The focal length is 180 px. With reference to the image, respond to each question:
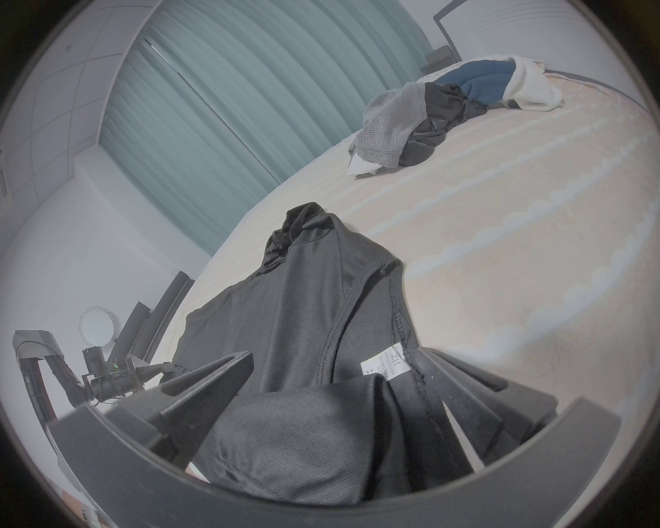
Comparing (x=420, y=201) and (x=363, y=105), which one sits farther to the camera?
(x=363, y=105)

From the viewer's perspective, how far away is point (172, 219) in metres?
1.798

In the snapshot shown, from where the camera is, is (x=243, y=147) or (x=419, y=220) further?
(x=243, y=147)

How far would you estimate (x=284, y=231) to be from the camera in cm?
28.8

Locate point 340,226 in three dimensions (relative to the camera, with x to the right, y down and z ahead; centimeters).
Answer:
(1.2, -4.2, 20.0)

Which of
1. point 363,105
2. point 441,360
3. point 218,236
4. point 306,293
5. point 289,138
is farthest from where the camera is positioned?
point 218,236

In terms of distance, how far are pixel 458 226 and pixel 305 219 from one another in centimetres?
23.6

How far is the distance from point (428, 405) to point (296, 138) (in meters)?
1.637

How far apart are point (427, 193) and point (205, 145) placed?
6.501ft

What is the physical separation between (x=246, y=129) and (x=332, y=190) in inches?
56.99

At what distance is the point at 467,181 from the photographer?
0.156 meters

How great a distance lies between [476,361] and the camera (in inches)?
2.86

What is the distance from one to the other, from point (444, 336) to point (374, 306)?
0.056 meters

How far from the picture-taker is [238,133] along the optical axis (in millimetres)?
1220

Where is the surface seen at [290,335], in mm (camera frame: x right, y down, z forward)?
(-38, 69, 164)

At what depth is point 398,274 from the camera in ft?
0.460

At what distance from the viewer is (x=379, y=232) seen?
0.638 ft

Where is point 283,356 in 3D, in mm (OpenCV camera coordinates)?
(-43, 86, 153)

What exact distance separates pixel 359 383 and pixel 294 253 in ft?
0.638

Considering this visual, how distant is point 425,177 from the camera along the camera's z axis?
0.680 feet

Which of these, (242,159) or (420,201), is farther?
(242,159)

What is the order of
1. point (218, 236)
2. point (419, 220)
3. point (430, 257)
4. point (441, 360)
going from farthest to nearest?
point (218, 236) → point (419, 220) → point (430, 257) → point (441, 360)

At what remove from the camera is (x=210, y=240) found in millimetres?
2157
